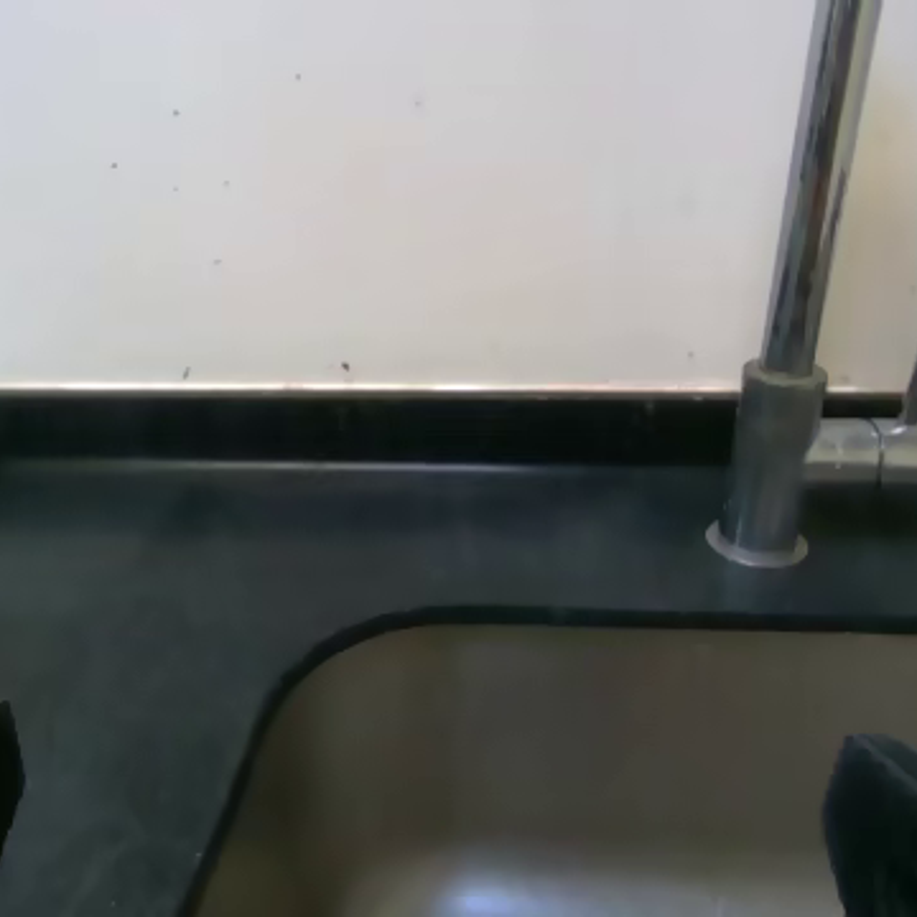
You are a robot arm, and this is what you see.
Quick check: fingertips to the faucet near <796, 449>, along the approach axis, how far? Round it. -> about 0.27m
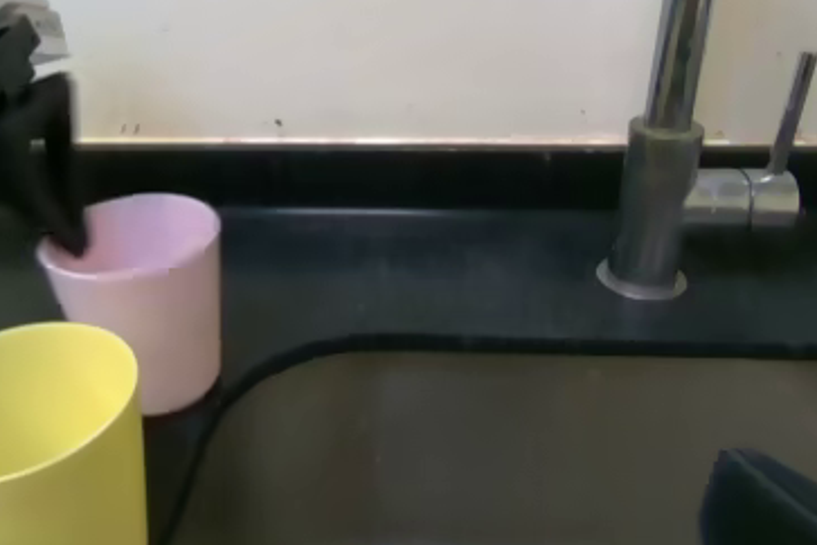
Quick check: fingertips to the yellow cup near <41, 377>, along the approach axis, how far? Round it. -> about 0.14m
